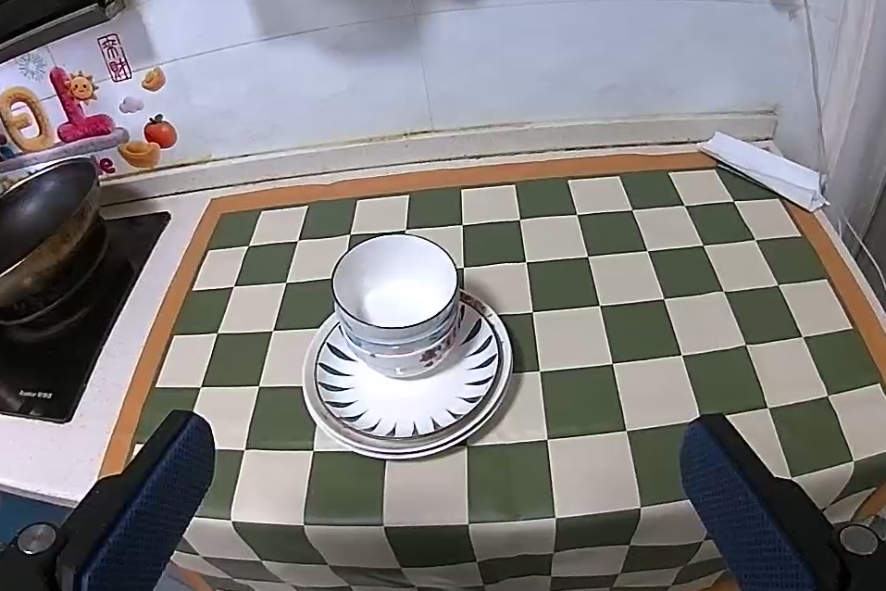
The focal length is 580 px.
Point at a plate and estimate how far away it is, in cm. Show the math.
Pixel: (380, 416)
Endpoints: (306, 399), (510, 363)
Size in pixels = sqrt((510 - 306)**2 + (399 - 363)**2) = 207 px
True size ~ 19.3 cm
Depth = focal length * true size / size in pixels = 580 * 19.3 / 207 = 54.1 cm
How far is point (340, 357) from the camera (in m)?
0.560
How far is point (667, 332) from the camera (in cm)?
56.7
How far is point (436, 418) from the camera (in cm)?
50.5
